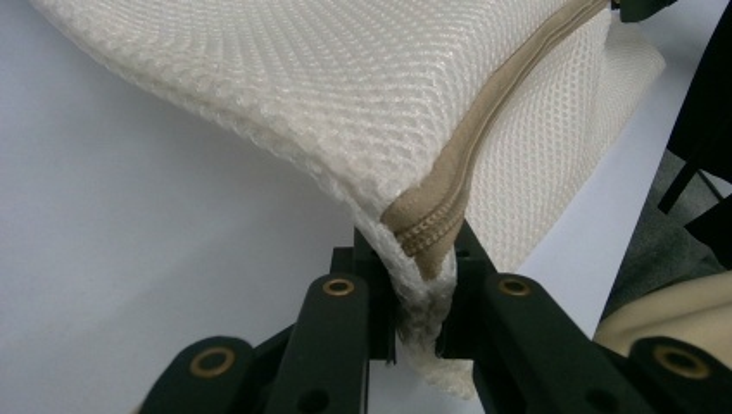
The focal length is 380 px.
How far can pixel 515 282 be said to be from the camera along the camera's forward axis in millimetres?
69

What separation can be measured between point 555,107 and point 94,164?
0.182 meters

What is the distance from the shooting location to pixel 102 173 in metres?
0.125

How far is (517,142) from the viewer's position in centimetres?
14.8

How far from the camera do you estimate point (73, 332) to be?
0.102 metres

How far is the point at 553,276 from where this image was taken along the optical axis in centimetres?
14.1

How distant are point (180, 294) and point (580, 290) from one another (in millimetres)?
144

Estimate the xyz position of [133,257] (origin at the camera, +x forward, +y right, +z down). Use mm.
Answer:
(115, -72, 16)

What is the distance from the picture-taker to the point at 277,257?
0.417 feet

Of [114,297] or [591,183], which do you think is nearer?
[114,297]

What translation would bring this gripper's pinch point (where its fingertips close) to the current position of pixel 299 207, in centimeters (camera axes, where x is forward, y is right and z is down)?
(1.3, -3.2, -0.7)

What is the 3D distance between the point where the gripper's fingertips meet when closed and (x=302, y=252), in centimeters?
3.4

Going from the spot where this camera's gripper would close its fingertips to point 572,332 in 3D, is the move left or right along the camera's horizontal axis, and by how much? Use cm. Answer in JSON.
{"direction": "right", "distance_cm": 2.2}

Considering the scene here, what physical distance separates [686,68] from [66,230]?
0.370 meters

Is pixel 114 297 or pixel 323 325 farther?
pixel 114 297

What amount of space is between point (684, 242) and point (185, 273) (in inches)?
11.84

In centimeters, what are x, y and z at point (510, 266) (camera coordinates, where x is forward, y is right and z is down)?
(12.7, 4.9, 2.0)

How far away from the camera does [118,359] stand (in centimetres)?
10.2

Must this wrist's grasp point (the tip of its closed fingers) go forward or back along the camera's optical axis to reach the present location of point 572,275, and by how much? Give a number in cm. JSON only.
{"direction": "forward", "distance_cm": 3.4}

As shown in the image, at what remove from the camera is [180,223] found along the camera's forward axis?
12.4 centimetres

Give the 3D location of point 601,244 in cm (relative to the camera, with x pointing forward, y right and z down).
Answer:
(16.0, 10.1, 1.6)

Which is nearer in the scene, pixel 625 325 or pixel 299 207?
pixel 299 207

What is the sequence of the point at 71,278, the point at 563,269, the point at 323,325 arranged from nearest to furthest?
1. the point at 323,325
2. the point at 71,278
3. the point at 563,269

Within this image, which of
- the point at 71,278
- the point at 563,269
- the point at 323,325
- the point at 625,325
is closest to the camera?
the point at 323,325

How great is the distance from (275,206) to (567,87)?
14.2 centimetres

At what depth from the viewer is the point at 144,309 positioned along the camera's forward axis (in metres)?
0.109
